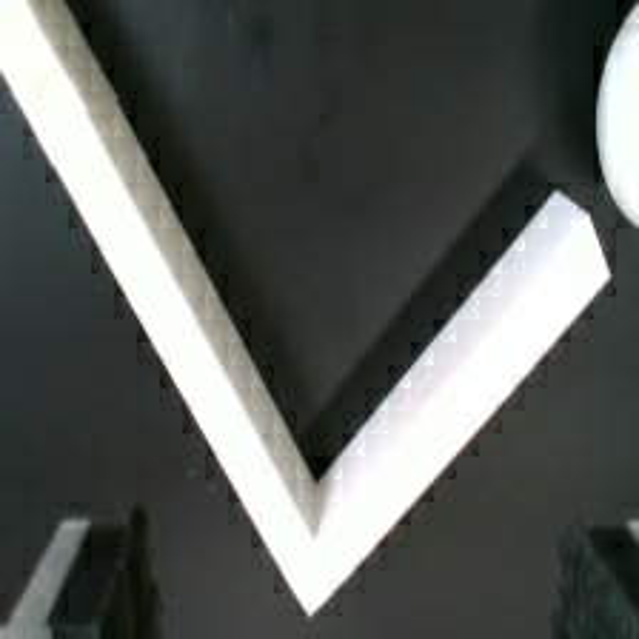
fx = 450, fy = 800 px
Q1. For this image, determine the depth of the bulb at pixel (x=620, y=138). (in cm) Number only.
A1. 18.2

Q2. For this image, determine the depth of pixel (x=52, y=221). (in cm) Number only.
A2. 22.6

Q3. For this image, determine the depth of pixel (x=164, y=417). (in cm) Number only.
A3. 24.6

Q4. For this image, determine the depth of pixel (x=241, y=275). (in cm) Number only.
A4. 23.1

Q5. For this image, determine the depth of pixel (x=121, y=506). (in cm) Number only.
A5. 25.7

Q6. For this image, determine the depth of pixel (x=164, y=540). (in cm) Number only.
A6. 26.1

